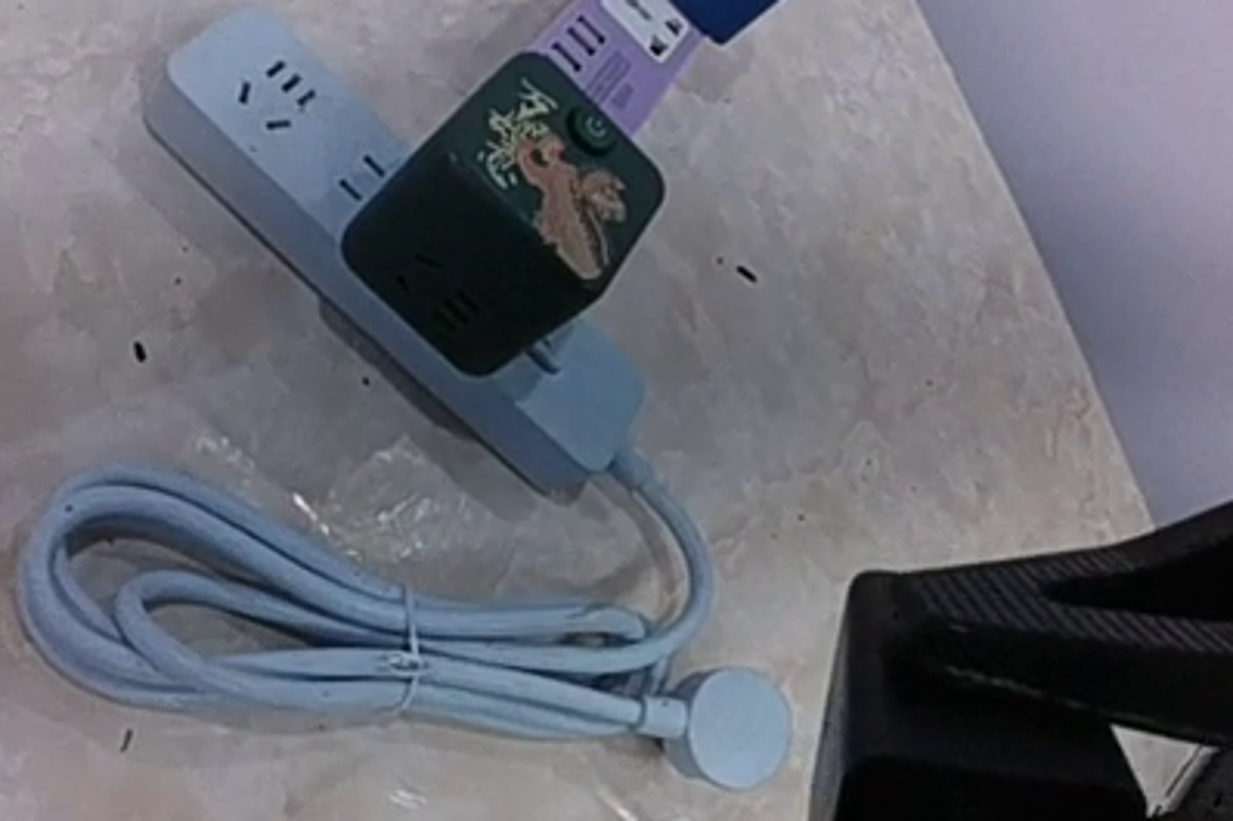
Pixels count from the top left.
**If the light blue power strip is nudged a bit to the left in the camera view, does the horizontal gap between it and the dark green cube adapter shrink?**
no

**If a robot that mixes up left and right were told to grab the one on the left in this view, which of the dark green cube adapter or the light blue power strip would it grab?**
the dark green cube adapter

